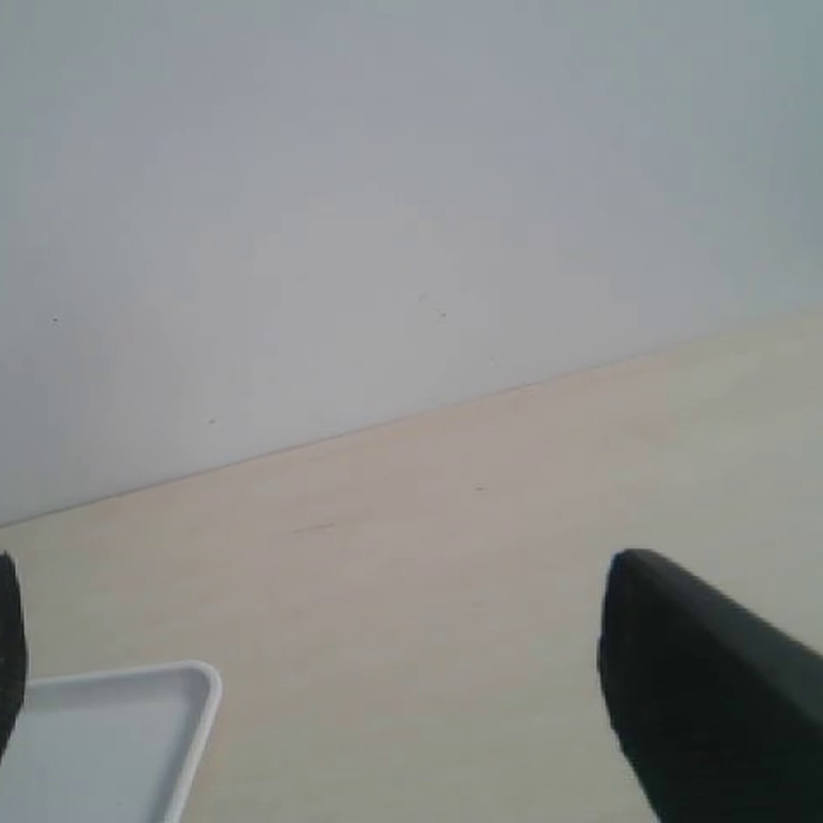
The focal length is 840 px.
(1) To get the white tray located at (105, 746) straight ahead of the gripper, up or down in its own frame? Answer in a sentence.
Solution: Shift down.
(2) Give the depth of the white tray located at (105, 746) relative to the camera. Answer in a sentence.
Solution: That's 45.0 centimeters.
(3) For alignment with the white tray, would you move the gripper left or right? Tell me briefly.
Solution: Easy: left.
